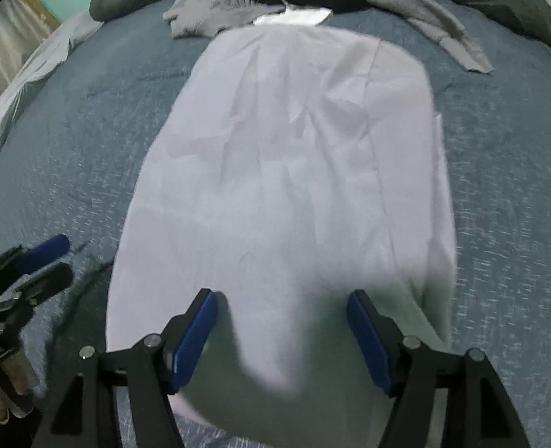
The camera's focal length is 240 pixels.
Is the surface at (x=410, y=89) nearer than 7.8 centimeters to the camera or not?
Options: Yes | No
No
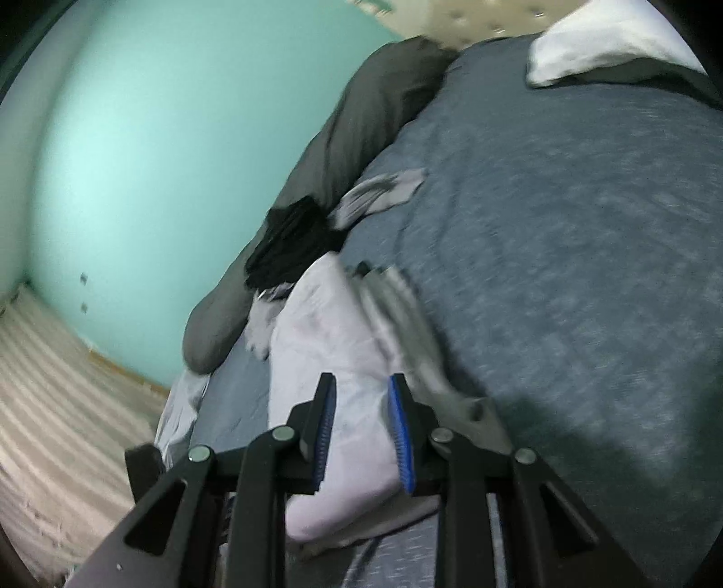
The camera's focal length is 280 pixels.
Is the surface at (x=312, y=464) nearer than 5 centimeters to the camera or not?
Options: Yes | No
No
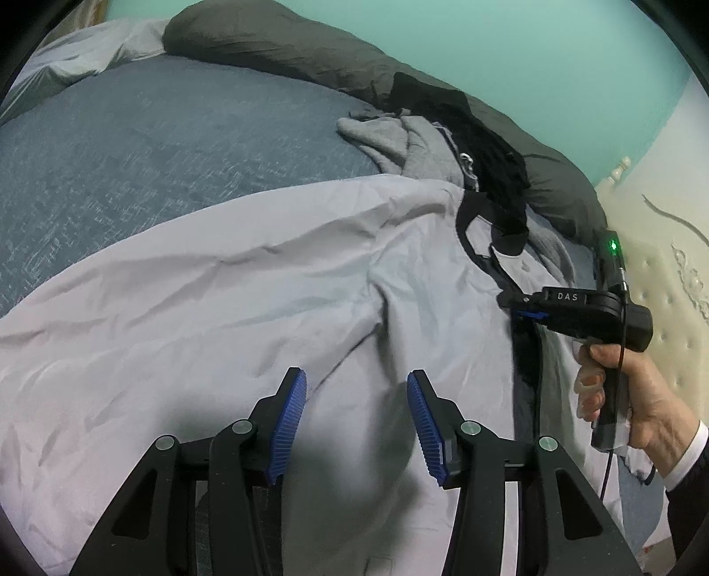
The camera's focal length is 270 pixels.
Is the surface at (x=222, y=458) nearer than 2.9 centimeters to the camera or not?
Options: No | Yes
No
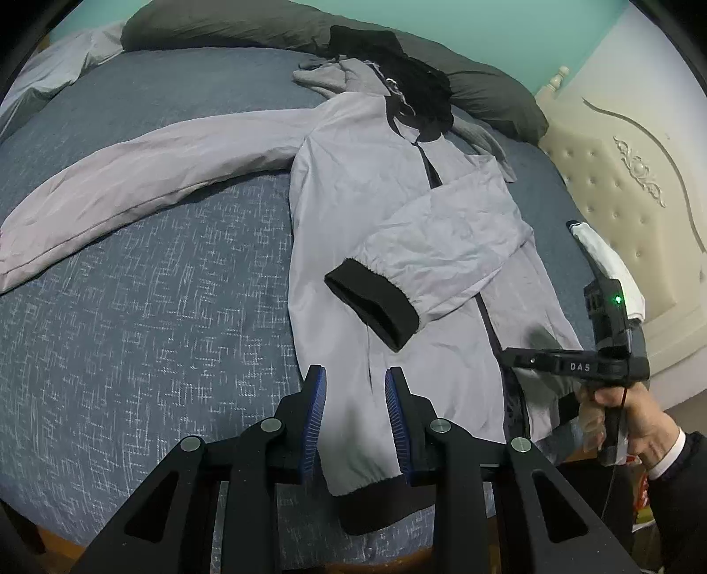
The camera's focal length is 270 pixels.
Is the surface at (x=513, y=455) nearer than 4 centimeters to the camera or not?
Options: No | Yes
No
